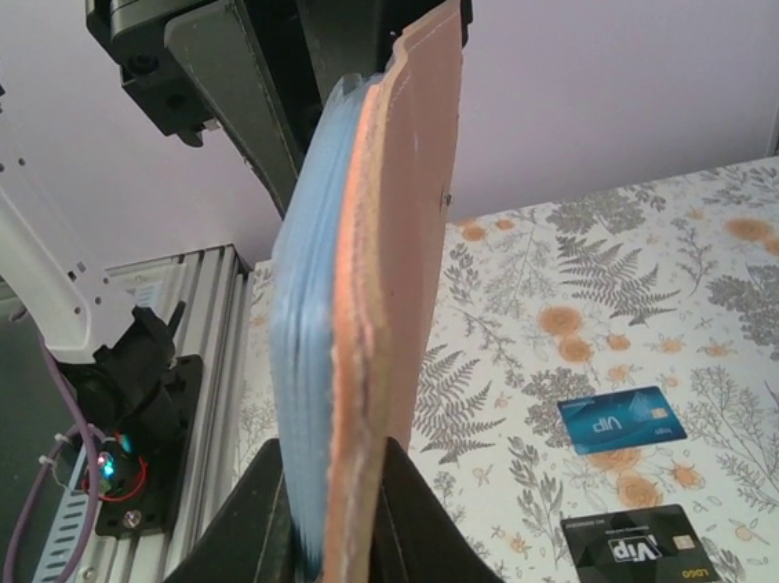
To get to the blue card at column 622, row 419, does the black card at column 634, row 546 need to travel up or down in the frame?
up
Should the black card at column 634, row 546 be slid right or left to be centred horizontally, assuming the camera doesn't move?
left
Determine whether the blue card at column 622, row 419 must move left or right to become horizontally centred in the image.
left
